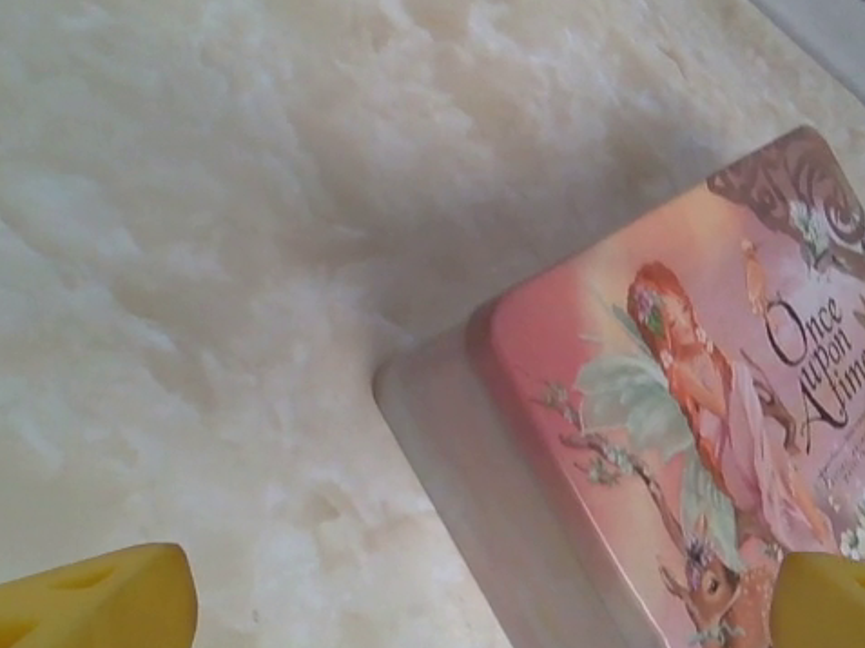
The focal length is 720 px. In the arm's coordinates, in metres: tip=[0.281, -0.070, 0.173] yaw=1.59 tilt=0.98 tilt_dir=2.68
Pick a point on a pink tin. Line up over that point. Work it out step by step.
Pink tin: at (717, 392)
Where the gripper would land: (179, 593)
Error right in the picture: about 0.148 m
Error up in the picture: about 0.068 m
Picture right, in the arm's axes = (cos(yaw), sin(yaw)) = (cos(1.59), sin(1.59)) = (-0.019, 1.000)
Picture up, in the arm's axes = (-sin(yaw), cos(yaw)) = (-1.000, -0.019)
Move = error right * picture right + error up * picture up = 0.148 * (-0.019, 1.000) + 0.068 * (-1.000, -0.019) = (-0.071, 0.147) m
Target = tip + move = (0.281, -0.070) + (-0.071, 0.147) = (0.210, 0.077) m
Length of the move = sqrt((-0.071)^2 + 0.147^2) = 0.163 m
Lined up already (within 0.02 m)? 0.163 >= 0.02, so no
